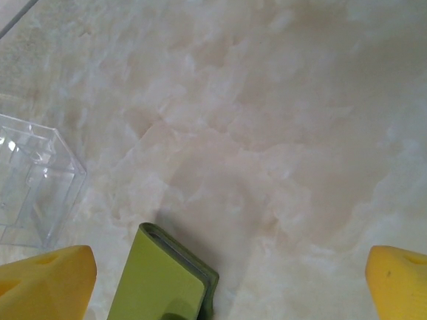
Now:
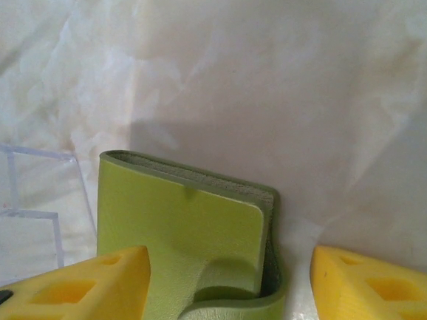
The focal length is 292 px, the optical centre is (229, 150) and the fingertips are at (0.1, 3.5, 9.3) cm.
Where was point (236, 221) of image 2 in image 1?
[192, 284]
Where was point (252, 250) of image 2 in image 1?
[196, 300]
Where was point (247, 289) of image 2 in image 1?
out of view
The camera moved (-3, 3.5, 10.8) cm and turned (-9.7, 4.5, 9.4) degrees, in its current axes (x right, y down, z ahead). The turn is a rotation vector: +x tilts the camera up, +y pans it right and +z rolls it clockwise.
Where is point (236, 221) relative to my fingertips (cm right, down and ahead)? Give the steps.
Match in image 1: (192, 284)
Lens distortion: small
With the camera's turn undone = (192, 284) rotated by (9.7, -4.5, -9.4) degrees = (189, 235)
Disparity in x = 189 - 236 = -47 px
Pixels from centre = 189 - 229 = -40 px
Depth = (focal length * move right - pixels from centre * move ahead) / disparity = (292 * (-3) - (-40) * 10.8) / (-47) = (-876 - (-432)) / (-47) = -444 / (-47) = 9.4 cm
Right of the camera = (x - centre x) * depth / focal length = (236 - 229) * 9.4 / 292 = 0.2 cm
Down from the camera = (y - centre y) * depth / focal length = (221 - 150) * 9.4 / 292 = 2.3 cm
Offset = (right, down, depth) - fingertips = (0.2, 2.3, 9.4) - (0.1, 3.5, 9.3) = (0.1, -1.2, 0.1) cm
Between the fingers? maybe
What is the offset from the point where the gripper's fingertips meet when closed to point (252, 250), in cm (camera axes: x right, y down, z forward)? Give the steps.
Match in image 1: (196, 300)
Lens distortion: small
With the camera's turn undone = (196, 300) rotated by (9.7, -4.5, -9.4) degrees = (195, 248)
Disparity in x = 195 - 252 = -57 px
Pixels from centre = 195 - 229 = -34 px
Depth = (focal length * move right - pixels from centre * move ahead) / disparity = (292 * (-3) - (-34) * 10.8) / (-57) = (-876 - (-367.2)) / (-57) = -508.8 / (-57) = 8.9 cm
Right of the camera = (x - centre x) * depth / focal length = (252 - 229) * 8.9 / 292 = 0.7 cm
Down from the camera = (y - centre y) * depth / focal length = (250 - 150) * 8.9 / 292 = 3.0 cm
Offset = (right, down, depth) - fingertips = (0.7, 3.0, 8.9) - (0.1, 3.5, 9.3) = (0.6, -0.5, -0.4) cm
Between the fingers? yes
